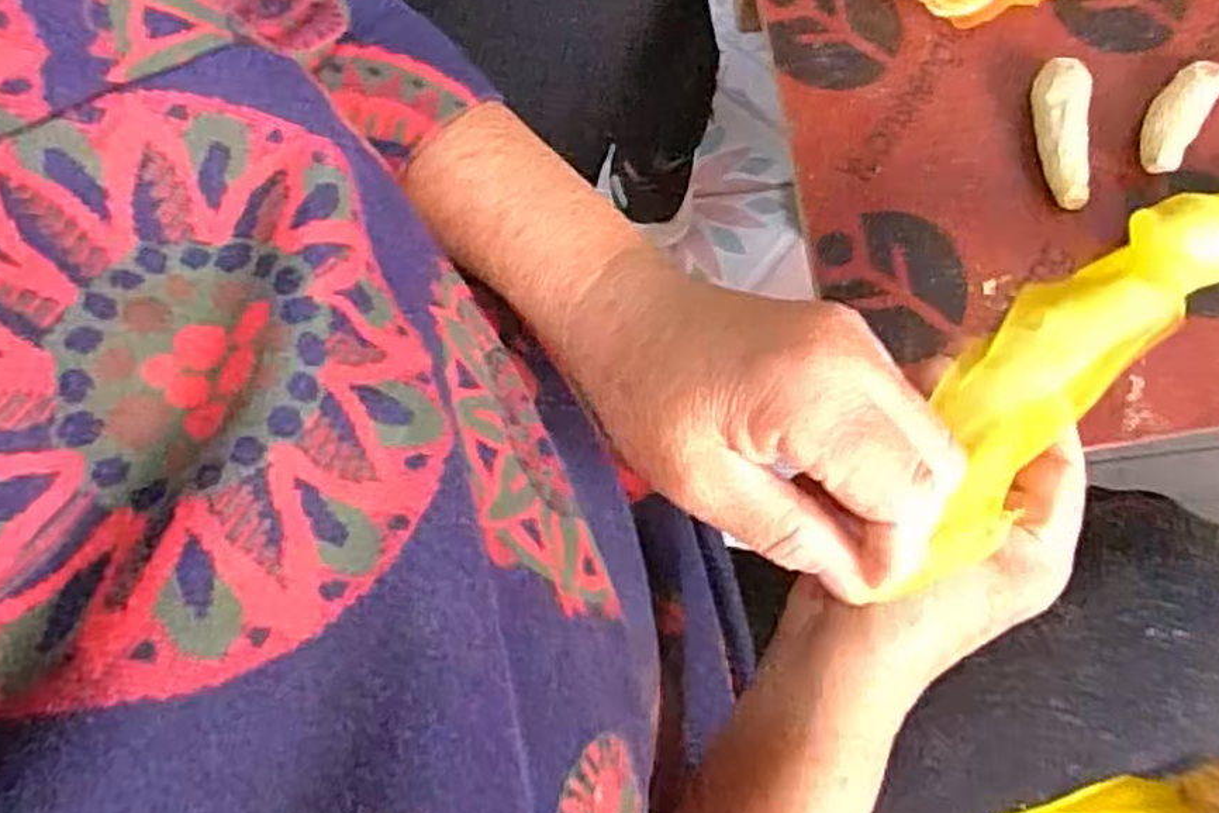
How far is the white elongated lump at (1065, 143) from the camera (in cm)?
43.9
